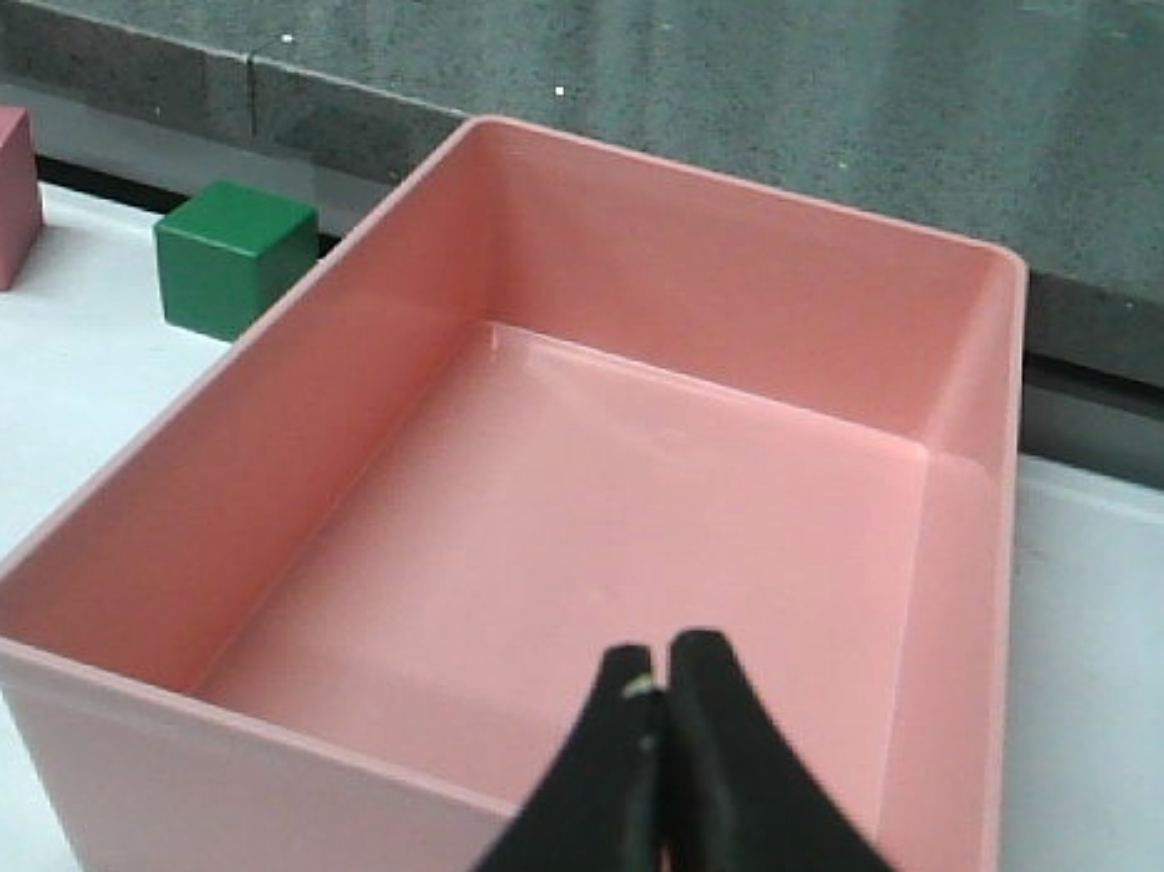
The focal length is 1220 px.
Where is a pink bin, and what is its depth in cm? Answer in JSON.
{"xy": [601, 394], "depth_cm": 53.8}
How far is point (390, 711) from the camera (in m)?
0.388
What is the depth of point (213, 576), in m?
0.379
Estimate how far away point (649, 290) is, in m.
0.539
